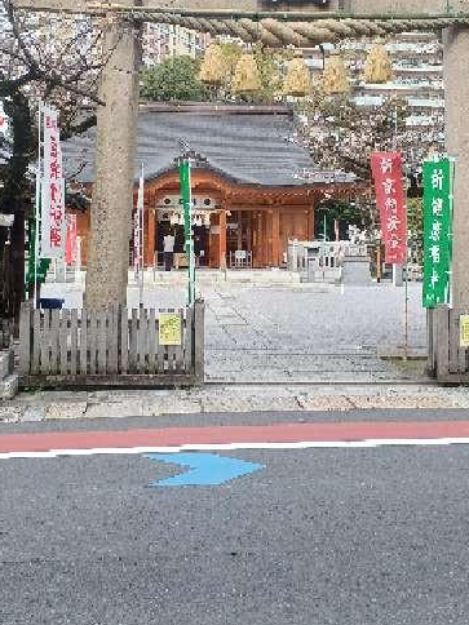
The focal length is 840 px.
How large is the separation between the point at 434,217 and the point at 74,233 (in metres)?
16.0

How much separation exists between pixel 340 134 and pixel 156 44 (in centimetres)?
419

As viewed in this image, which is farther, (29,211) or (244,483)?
(29,211)

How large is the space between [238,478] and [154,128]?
33950mm

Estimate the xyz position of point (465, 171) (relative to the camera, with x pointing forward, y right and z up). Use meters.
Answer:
(10.98, 3.06, 1.88)

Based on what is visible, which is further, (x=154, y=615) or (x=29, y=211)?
(x=29, y=211)

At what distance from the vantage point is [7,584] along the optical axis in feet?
14.0

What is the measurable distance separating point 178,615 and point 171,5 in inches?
332

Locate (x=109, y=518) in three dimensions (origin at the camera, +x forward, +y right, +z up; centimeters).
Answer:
(529, -77, -126)

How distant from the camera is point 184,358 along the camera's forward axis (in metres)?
10.3

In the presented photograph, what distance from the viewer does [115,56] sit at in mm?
10484

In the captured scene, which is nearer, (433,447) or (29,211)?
(433,447)

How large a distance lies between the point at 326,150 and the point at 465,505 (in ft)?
35.1

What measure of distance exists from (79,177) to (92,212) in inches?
861

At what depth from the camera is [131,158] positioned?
10748 millimetres

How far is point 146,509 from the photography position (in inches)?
216

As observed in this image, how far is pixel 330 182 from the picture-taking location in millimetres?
32826

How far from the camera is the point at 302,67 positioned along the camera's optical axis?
10.4m

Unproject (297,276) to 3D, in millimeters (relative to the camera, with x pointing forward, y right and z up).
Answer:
(31427, 2375, 1354)

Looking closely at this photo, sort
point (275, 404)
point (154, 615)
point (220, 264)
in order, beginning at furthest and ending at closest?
1. point (220, 264)
2. point (275, 404)
3. point (154, 615)

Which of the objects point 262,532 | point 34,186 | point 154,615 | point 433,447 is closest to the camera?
point 154,615

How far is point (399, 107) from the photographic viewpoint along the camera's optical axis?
1834 cm

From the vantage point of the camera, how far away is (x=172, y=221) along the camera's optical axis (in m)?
34.9
